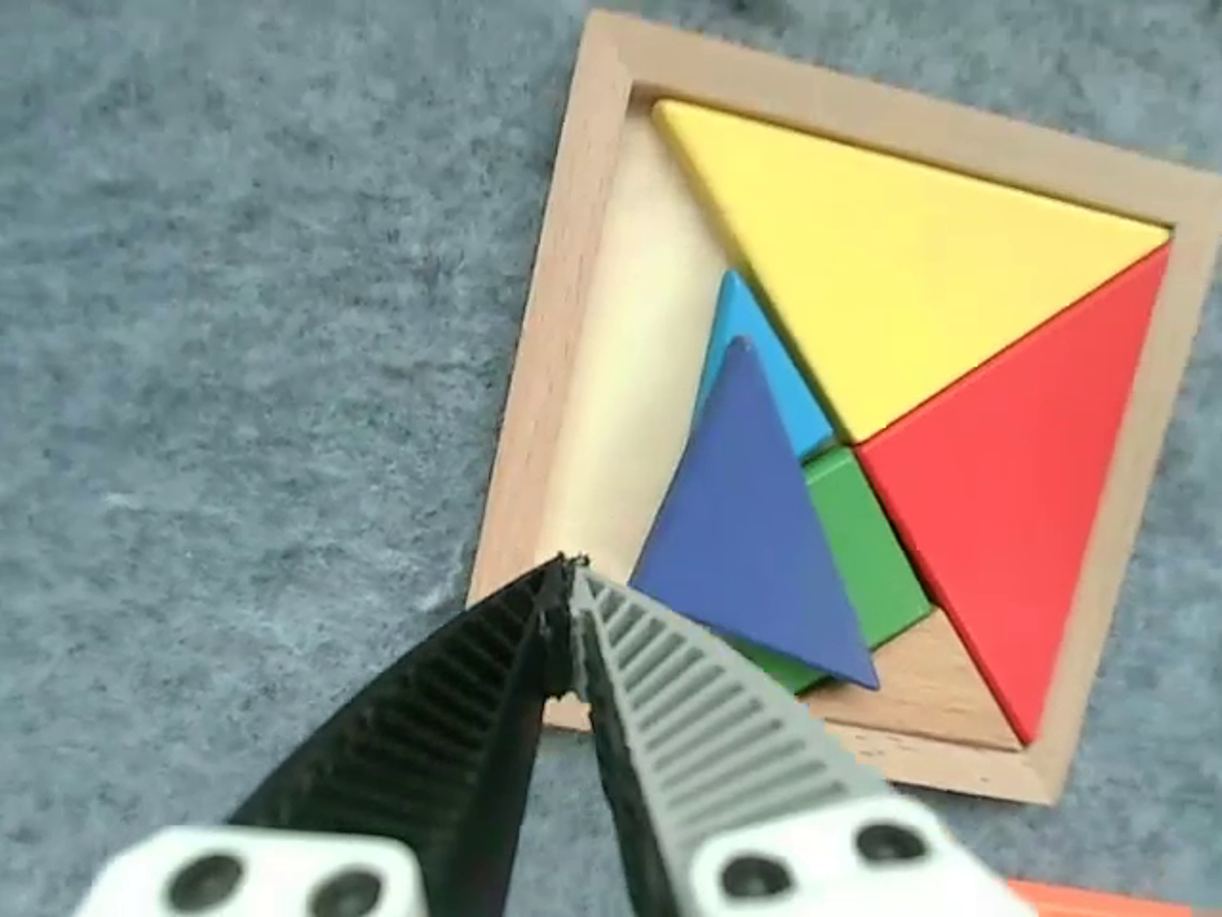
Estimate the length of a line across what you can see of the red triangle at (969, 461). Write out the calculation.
Physical size ≈ 4.5 cm
Opposite edges: (875, 436), (1098, 497)
Apparent size = √((1098 - 875)² + (497 - 436)²) = 231 px
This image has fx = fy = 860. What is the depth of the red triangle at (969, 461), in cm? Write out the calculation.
Distance = focal length × physical size / apparent size = 860 × 4.5 / 231 = 16.8 cm
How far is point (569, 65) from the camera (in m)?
0.151
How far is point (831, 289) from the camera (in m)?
0.151
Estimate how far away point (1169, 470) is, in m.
0.171
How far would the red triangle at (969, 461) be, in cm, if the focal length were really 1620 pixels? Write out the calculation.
Distance = focal length × physical size / apparent size = 1620 × 4.5 / 231 = 31.6 cm
